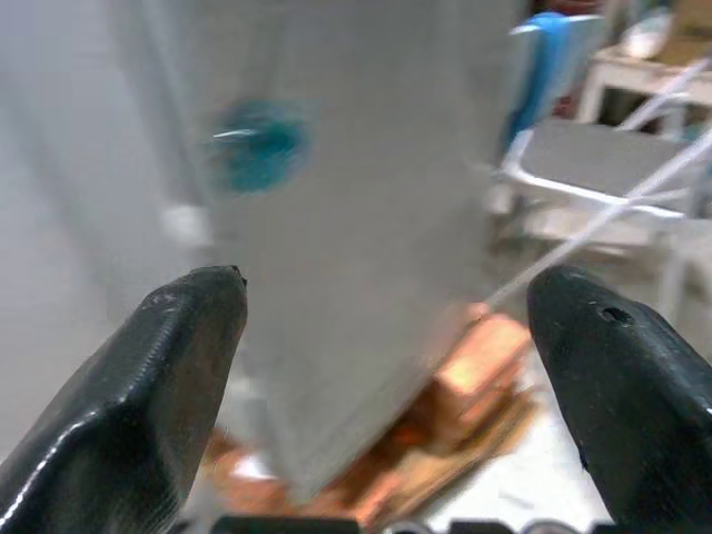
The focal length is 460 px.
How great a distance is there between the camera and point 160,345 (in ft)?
0.212

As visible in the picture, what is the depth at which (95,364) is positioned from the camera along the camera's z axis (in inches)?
2.50

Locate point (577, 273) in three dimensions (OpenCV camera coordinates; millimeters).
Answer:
(46, 1, 94)

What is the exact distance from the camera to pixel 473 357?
0.825 metres

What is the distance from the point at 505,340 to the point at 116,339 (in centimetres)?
83.9

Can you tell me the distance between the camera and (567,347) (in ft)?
0.277

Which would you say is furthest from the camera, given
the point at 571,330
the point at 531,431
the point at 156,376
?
the point at 531,431

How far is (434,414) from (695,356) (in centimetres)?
82.6

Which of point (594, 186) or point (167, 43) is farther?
point (594, 186)

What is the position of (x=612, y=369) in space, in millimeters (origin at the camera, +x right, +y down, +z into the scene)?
(40, 16, 71)

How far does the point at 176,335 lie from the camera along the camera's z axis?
0.067 m

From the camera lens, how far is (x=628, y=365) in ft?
0.223

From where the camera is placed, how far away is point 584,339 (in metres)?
0.079

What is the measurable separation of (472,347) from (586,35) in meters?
0.620

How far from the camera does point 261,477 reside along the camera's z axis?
1.852 ft

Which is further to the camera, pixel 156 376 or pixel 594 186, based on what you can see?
pixel 594 186

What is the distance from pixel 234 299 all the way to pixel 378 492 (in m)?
0.827

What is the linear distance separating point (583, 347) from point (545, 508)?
92.3cm

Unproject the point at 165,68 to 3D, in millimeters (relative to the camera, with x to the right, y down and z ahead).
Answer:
(-113, -117, 266)

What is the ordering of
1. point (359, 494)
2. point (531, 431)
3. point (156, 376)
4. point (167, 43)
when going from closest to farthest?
point (156, 376) → point (167, 43) → point (359, 494) → point (531, 431)

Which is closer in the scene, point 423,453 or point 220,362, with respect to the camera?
point 220,362

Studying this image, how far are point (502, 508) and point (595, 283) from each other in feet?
2.961

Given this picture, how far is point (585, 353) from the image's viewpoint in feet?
0.257
